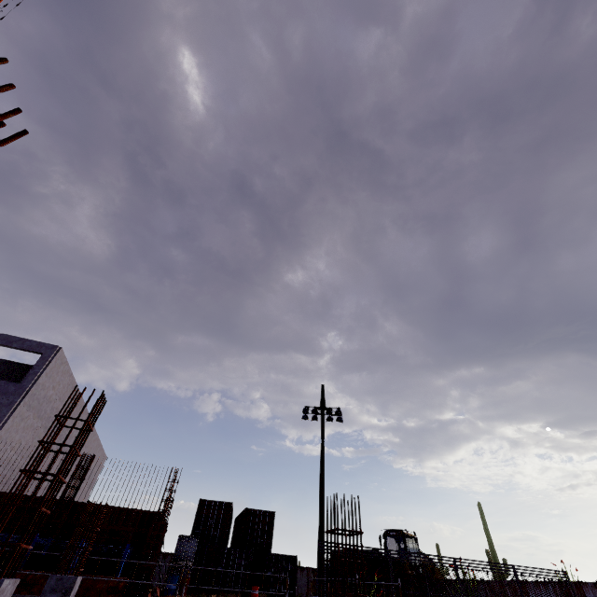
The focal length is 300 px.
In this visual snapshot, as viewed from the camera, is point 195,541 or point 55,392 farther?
point 55,392

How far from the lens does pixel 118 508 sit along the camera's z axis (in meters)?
16.2

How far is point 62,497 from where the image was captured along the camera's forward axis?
15.6 m

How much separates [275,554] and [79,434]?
2286 cm

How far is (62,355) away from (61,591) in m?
18.2

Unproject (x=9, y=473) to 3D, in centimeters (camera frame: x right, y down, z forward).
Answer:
(-1820, 1102, 1881)

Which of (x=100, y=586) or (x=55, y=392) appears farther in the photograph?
(x=55, y=392)

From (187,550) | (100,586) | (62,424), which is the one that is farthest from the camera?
(187,550)

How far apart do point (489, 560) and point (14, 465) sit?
44602 mm

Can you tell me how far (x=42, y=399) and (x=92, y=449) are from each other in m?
17.5

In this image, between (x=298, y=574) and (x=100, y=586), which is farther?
(x=298, y=574)

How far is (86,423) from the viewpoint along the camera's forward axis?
4.97 m

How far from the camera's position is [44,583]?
37.1ft

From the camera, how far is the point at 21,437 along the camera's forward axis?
1900cm

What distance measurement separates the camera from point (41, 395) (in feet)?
65.0

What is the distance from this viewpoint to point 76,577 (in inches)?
279

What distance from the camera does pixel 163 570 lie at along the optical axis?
78.7ft

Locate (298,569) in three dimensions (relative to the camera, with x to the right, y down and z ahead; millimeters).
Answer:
(42, 24397, 26875)

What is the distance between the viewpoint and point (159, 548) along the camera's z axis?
1555cm

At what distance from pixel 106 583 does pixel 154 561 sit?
394 centimetres

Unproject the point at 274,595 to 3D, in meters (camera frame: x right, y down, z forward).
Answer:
(-1.58, 19.67, 19.77)

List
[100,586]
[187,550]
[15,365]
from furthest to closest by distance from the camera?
[15,365] > [187,550] > [100,586]

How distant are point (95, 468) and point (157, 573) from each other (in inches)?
729
